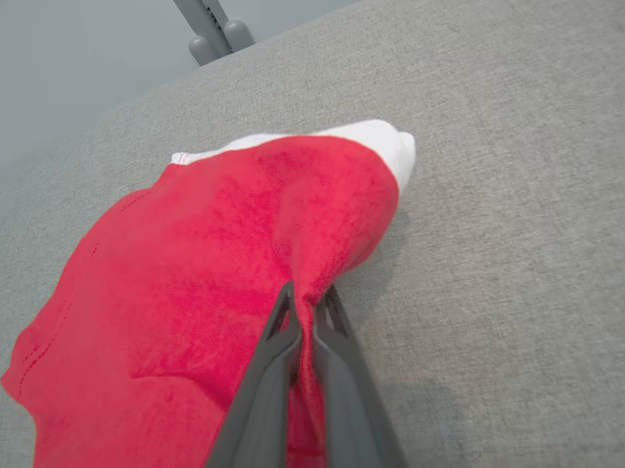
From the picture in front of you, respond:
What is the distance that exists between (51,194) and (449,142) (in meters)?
0.309

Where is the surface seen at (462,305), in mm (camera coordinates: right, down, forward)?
(60, 29, 128)

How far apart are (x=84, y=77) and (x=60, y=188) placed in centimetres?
47.7

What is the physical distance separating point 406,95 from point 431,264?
0.106 m

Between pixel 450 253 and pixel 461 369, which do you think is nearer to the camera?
pixel 461 369

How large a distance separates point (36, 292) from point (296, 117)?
0.216m

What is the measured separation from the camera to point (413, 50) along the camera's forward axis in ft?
0.685

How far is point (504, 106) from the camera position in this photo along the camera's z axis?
167 mm

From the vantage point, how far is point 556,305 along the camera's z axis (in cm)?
11.8

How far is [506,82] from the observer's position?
0.569ft

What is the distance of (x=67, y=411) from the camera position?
5.79 inches

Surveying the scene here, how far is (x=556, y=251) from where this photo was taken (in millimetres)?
127

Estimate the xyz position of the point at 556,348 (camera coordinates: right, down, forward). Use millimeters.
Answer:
(87, 41, 112)

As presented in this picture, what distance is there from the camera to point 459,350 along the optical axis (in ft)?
0.398

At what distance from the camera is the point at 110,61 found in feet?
1.919

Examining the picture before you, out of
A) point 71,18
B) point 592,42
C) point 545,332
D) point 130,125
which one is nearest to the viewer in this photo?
point 545,332

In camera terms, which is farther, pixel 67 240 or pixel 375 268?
pixel 67 240

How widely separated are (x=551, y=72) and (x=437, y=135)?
0.213 ft

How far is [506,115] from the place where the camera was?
0.164m

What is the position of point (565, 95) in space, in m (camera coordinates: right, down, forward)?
(0.121, -0.066, 0.159)

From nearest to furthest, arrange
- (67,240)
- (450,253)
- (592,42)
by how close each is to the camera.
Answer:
(450,253) → (592,42) → (67,240)

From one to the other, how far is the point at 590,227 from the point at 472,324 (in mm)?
60
